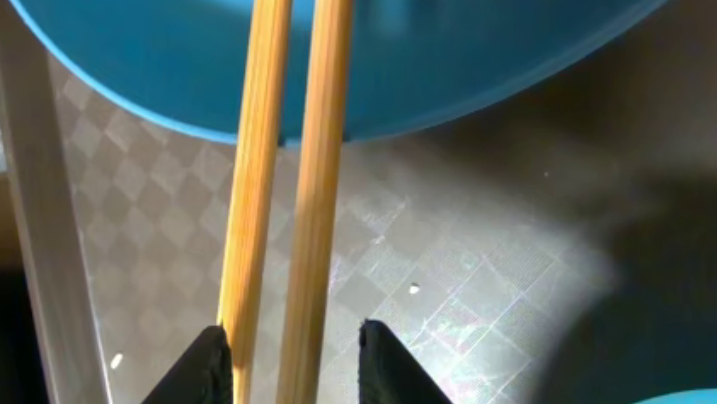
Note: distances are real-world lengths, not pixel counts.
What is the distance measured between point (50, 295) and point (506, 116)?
16.8cm

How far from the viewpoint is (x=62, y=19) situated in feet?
0.42

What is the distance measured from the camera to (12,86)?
18.2cm

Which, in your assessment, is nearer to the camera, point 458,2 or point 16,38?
point 458,2

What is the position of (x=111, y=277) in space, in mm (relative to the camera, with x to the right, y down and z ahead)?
(-92, 28, 196)

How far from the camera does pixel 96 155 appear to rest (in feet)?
0.62

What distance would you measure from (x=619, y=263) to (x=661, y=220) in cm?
1.3

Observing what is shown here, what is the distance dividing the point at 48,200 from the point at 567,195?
0.567ft

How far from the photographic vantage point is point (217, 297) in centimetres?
18.2

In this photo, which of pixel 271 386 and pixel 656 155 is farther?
pixel 271 386

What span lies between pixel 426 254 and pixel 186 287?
84 mm

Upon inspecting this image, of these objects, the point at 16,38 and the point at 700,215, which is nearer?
the point at 700,215

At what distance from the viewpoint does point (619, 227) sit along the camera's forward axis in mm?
140

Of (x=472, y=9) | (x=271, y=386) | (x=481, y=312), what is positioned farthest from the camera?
(x=271, y=386)

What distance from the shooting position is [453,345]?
15.7 cm

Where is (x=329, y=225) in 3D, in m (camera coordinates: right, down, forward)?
(-0.006, 0.004, 0.100)

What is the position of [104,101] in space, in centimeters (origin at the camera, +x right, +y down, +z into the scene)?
(-9.1, -3.6, 18.5)

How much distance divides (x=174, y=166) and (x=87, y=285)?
0.06 m

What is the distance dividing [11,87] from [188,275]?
9.4 centimetres

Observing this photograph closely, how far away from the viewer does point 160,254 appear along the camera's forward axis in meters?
0.19

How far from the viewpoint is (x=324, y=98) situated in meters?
0.10

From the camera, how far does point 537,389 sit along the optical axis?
0.15m

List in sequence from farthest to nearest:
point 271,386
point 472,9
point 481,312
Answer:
point 271,386 > point 481,312 > point 472,9
